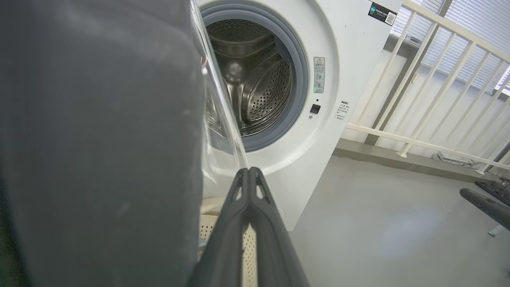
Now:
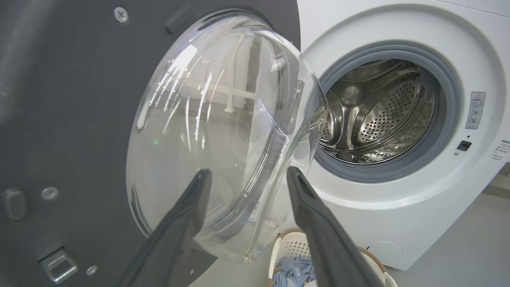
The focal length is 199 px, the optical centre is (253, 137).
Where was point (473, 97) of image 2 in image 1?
[315, 62]
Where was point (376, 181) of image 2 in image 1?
[251, 150]
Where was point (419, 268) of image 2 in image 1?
[304, 227]
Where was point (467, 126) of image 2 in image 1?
[315, 90]
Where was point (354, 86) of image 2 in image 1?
[236, 62]
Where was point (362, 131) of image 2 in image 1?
[251, 109]
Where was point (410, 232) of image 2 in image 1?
[286, 195]
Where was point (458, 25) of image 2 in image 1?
out of view
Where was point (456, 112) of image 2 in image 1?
[304, 77]
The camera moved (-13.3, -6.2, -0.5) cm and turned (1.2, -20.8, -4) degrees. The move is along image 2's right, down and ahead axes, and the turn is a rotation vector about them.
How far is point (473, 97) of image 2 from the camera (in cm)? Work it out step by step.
Same point in image 1: (315, 62)
Lens distortion: too large to triangulate
Estimated depth ~ 36.1 cm
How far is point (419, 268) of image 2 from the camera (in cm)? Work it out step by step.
Same point in image 1: (304, 227)
Lens distortion: too large to triangulate
Estimated depth ~ 61.1 cm
